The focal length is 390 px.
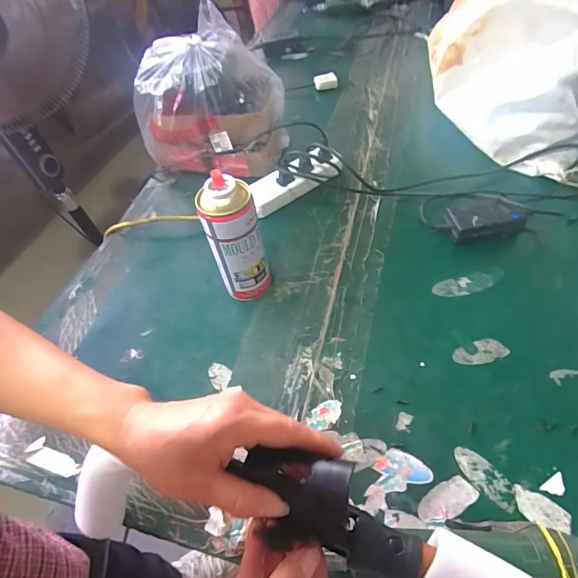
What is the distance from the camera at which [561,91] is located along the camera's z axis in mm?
562

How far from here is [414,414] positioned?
0.418 metres

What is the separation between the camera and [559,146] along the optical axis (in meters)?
0.620

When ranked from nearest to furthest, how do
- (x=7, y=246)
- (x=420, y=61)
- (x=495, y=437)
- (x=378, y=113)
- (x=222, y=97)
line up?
(x=495, y=437) → (x=222, y=97) → (x=378, y=113) → (x=420, y=61) → (x=7, y=246)

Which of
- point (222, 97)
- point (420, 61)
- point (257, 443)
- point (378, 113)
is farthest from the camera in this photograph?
point (420, 61)

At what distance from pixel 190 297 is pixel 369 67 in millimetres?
734

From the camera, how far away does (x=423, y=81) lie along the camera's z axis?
0.849 m

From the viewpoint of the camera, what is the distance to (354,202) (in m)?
0.629

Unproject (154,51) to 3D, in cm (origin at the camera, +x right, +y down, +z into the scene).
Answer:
(-20.3, -36.0, 58.2)

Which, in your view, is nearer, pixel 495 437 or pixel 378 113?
pixel 495 437

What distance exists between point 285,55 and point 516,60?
56.5 cm

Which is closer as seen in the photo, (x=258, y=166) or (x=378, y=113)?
(x=258, y=166)

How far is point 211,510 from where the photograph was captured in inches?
14.97

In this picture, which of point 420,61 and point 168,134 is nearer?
point 168,134

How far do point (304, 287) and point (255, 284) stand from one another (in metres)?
0.072

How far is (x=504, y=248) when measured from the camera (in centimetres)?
55.3

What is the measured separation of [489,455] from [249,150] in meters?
0.547

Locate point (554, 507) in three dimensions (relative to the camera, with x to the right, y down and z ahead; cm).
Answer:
(24.2, 20.0, 35.2)

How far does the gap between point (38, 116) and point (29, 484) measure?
2.900 ft

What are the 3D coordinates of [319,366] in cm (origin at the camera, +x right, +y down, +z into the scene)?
(3.7, 9.3, 45.9)

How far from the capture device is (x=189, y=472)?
247 mm

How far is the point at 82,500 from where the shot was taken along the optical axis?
0.338 meters

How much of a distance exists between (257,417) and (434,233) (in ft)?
1.377
